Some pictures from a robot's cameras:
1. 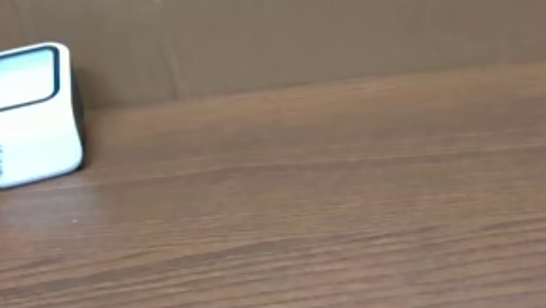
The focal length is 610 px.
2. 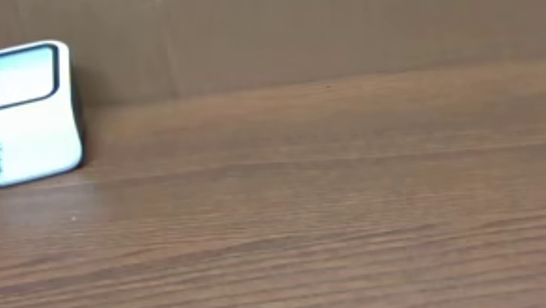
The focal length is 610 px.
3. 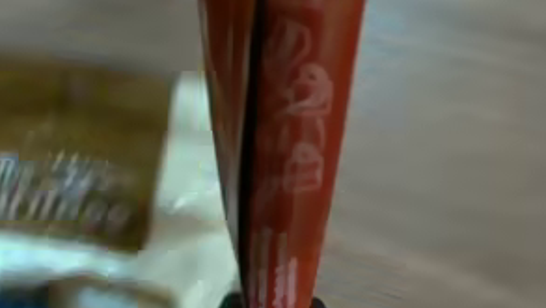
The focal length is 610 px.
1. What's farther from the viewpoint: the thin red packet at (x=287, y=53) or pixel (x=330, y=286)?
pixel (x=330, y=286)
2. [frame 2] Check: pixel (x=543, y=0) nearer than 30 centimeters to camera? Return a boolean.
false
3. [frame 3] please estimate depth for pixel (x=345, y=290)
about 23.5 centimeters
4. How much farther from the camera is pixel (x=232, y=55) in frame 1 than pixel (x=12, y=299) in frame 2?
22.2 centimeters
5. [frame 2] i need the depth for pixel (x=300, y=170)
about 48.9 centimeters
